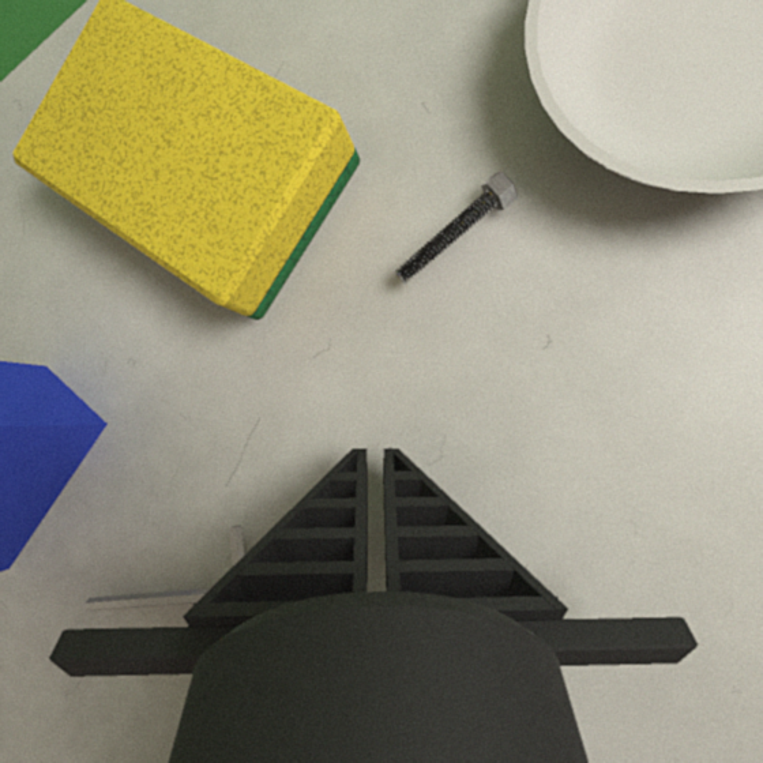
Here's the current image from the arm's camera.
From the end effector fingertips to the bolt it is 7.5 cm.
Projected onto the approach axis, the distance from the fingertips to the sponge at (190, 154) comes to 6.3 cm.
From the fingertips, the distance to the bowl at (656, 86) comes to 13.5 cm.
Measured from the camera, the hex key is 14.7 cm away.
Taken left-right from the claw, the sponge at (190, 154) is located 5.5 cm left.
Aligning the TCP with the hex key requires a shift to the left.
